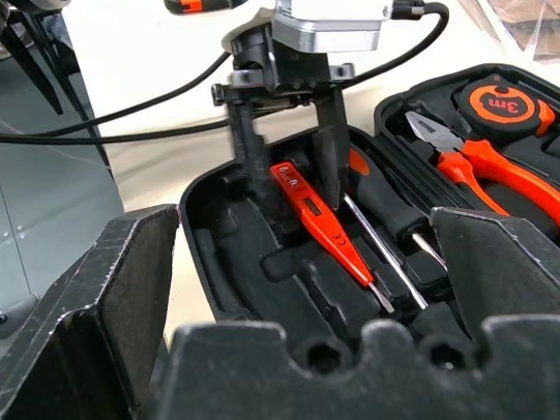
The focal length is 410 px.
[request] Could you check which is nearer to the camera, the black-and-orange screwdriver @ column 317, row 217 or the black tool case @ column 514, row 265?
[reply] The black tool case.
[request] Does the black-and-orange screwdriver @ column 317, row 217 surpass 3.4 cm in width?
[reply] Nope.
